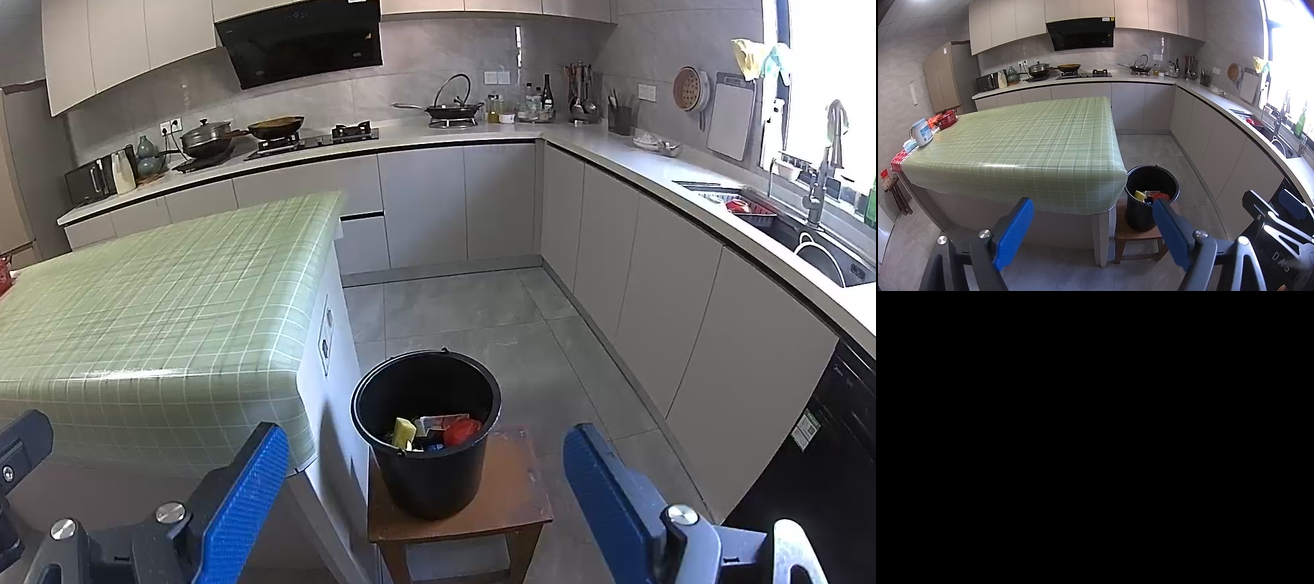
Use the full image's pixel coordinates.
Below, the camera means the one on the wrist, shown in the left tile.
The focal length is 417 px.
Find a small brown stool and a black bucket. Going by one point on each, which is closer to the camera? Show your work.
Small brown stool: pixel (514, 503), depth ≈ 72.2 cm
Black bucket: pixel (428, 462), depth ≈ 57.0 cm
Depths: 57.0 < 72.2
Closer to the camera: black bucket
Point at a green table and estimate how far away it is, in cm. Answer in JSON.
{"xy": [135, 317], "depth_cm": 54.8}
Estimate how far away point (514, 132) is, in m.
1.984
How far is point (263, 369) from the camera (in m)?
0.425
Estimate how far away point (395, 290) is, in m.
2.278
